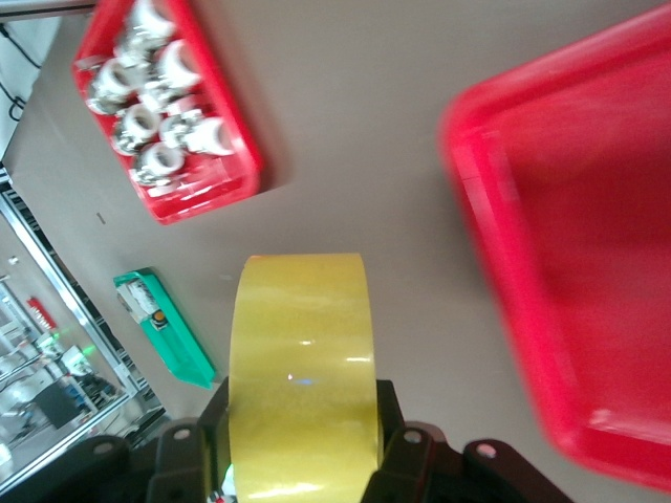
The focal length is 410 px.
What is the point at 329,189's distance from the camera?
1.390 ft

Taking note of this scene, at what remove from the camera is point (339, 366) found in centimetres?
13.7

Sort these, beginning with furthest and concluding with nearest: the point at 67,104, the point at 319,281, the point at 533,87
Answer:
1. the point at 67,104
2. the point at 533,87
3. the point at 319,281

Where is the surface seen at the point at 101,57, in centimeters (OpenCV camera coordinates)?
(-32.7, -27.1, 55.5)

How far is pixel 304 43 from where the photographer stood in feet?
1.16

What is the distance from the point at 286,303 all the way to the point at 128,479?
0.227 ft

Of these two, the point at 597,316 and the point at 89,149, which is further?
the point at 89,149

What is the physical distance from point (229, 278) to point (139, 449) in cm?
57.6

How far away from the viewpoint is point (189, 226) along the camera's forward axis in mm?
680

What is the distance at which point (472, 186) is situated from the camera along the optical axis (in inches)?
11.39

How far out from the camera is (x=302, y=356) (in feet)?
0.45

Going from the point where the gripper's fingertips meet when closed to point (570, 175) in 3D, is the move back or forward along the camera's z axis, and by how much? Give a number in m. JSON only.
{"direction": "forward", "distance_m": 0.106}

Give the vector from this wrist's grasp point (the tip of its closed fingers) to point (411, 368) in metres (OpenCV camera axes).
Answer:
(0.099, 0.078, 0.322)

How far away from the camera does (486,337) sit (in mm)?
388

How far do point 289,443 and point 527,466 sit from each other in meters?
0.07

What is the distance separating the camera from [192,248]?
71.3cm

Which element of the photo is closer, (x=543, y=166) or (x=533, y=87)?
(x=533, y=87)

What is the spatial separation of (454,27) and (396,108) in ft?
0.24

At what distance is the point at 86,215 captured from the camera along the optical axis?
40.35 inches

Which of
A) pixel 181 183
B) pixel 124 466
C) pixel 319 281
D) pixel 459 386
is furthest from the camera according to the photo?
pixel 181 183

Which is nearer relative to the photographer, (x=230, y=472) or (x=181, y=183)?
(x=230, y=472)

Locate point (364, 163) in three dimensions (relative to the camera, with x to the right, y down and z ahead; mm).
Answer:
(24, -83, 378)

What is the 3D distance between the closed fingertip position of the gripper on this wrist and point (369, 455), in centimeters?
3.8

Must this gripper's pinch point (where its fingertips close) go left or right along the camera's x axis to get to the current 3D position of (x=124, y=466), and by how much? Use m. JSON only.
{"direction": "left", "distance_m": 0.047}

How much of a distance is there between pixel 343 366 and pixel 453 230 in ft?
0.80

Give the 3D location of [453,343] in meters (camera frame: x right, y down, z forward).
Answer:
(0.120, 0.094, 0.421)

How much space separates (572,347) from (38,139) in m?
1.17
